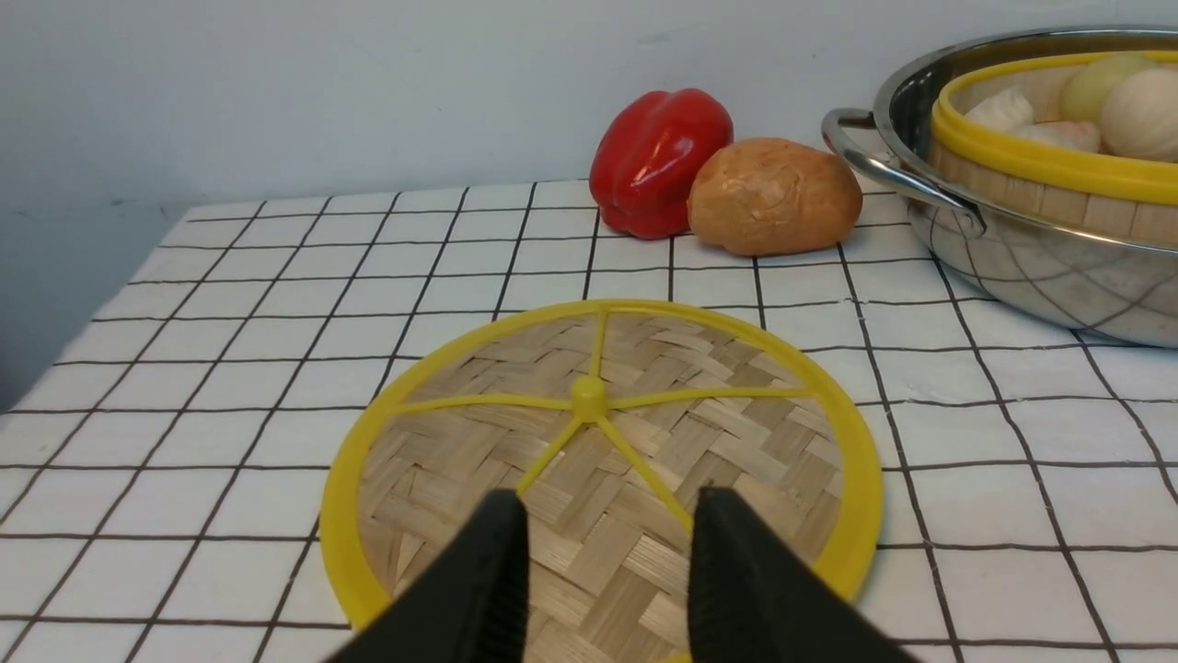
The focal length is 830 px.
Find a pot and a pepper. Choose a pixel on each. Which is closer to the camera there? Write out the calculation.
Pot: pixel (1090, 279), depth ≈ 35.4 cm
Pepper: pixel (668, 130), depth ≈ 45.5 cm
Comparison: 35.4 < 45.5
Closer: pot
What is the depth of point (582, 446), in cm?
33.4
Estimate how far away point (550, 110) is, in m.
0.534
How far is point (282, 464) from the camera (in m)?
0.359
